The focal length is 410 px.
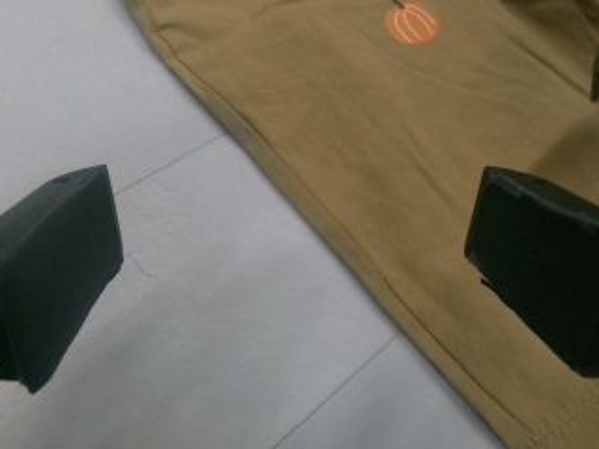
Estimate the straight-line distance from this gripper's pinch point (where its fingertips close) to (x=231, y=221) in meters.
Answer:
0.035

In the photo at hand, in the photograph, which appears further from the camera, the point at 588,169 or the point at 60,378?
the point at 588,169

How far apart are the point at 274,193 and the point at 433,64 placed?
99 mm

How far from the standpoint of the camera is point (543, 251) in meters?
0.065

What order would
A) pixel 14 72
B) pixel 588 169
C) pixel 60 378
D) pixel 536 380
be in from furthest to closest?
pixel 588 169 > pixel 14 72 > pixel 536 380 > pixel 60 378

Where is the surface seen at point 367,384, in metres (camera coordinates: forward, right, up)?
(0.120, 0.020, -0.047)

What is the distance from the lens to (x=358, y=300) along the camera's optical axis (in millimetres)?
132

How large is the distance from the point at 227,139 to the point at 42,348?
0.105 m

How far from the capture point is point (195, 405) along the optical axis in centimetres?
11.0

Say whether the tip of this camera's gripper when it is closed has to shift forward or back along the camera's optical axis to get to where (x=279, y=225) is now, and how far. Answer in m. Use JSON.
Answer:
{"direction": "forward", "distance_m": 0.031}

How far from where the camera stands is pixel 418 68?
0.182 meters

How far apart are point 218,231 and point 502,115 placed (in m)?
0.129

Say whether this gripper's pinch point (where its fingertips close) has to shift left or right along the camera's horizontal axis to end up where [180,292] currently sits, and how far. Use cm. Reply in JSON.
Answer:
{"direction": "left", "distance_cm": 3.3}

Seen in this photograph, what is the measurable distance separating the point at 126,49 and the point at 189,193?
75 mm

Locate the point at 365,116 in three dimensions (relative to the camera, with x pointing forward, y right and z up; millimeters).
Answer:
(165, 26, 43)

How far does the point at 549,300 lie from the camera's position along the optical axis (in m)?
0.065

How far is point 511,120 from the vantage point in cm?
17.6

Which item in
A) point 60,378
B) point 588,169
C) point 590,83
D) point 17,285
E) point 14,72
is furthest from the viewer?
point 590,83

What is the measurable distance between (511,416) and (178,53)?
0.175m

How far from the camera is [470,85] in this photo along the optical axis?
7.16 inches

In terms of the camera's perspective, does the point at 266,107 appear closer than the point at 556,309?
No

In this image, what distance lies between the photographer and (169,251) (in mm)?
129

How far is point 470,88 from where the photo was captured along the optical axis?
0.181 metres

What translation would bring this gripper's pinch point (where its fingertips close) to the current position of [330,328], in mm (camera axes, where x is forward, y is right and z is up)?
(18, 14, -36)

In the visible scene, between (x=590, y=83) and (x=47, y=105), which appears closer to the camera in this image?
(x=47, y=105)

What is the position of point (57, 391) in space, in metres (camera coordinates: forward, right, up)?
(0.106, -0.066, -0.046)
